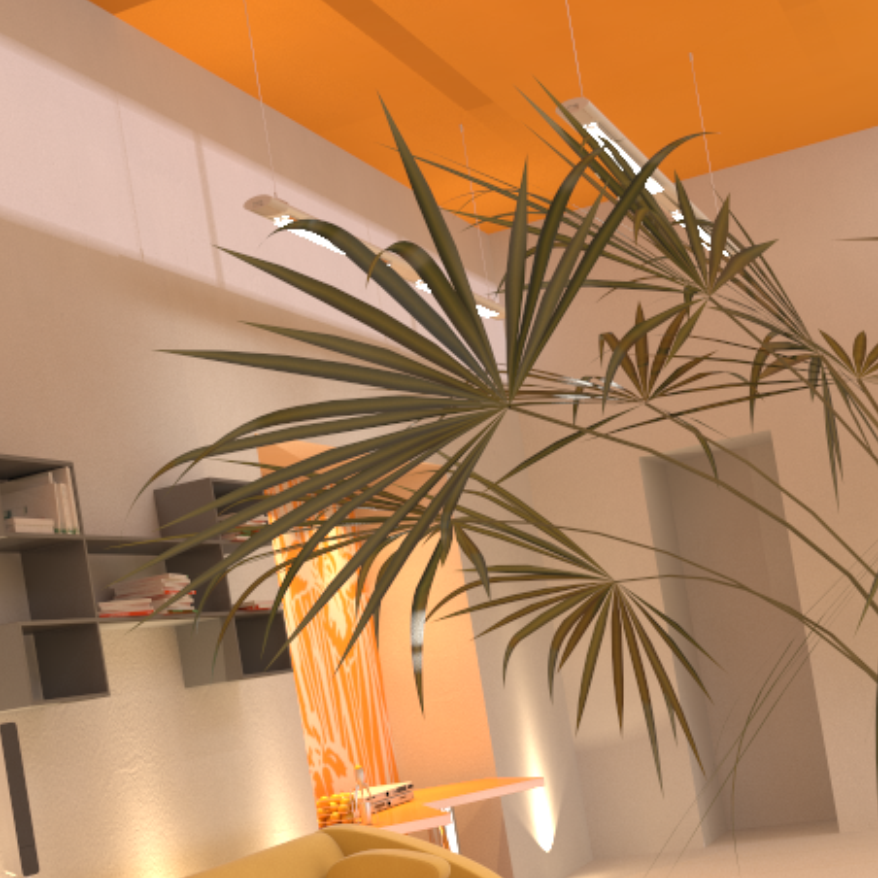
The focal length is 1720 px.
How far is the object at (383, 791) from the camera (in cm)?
912.0
